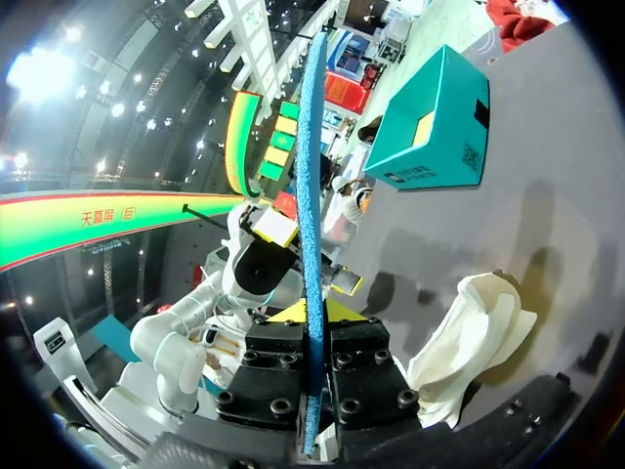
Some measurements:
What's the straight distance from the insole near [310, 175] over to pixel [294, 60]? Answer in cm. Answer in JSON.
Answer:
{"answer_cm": 983}
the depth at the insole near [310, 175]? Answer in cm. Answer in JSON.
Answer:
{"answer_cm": 7}
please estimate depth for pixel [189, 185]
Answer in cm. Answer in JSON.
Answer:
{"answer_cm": 641}
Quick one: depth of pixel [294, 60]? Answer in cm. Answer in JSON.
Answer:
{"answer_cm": 682}
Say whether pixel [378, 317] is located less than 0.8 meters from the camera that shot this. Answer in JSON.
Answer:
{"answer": true}
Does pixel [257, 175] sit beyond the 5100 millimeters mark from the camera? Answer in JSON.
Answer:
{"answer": true}
